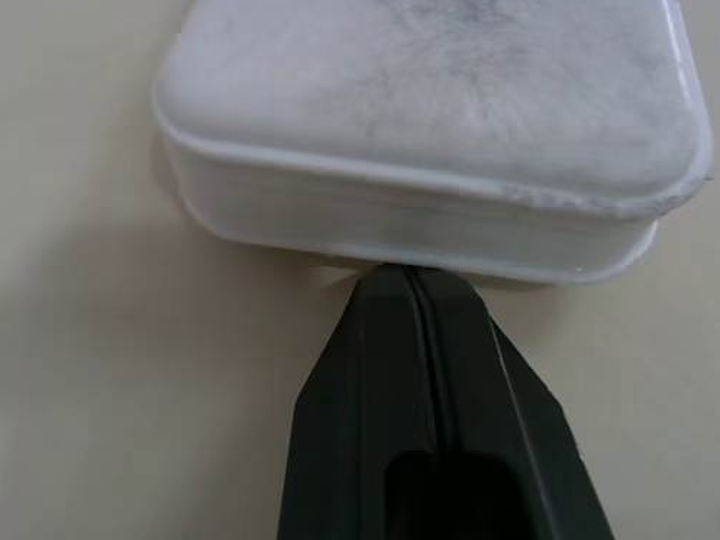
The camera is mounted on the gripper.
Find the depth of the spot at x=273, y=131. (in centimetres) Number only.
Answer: 7.5
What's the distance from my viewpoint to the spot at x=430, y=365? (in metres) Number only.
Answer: 0.066
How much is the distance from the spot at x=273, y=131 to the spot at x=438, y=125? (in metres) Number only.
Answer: 0.022
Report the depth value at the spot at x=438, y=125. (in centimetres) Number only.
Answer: 7.4
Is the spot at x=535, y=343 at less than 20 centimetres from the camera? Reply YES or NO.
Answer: YES
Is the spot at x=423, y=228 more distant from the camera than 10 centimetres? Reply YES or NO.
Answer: NO
